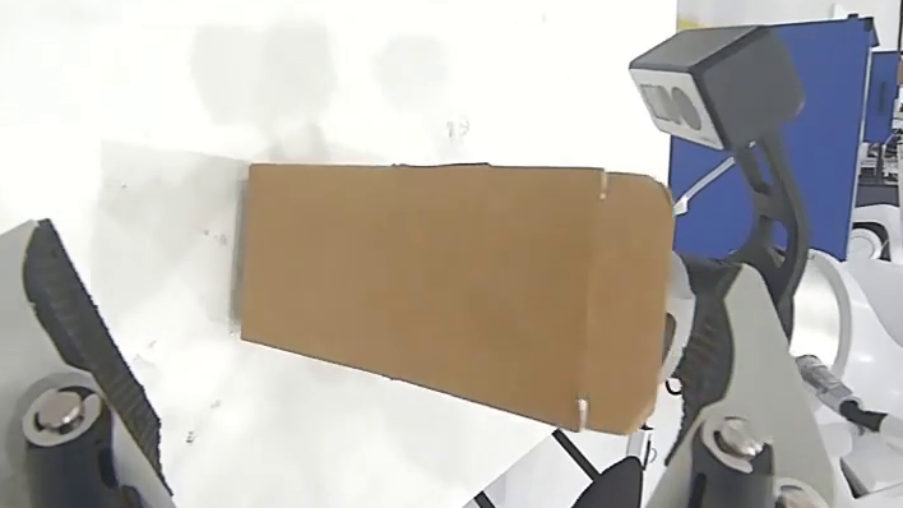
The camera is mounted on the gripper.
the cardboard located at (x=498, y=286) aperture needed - 3.0 inches.
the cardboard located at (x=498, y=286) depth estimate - 7.7 inches.
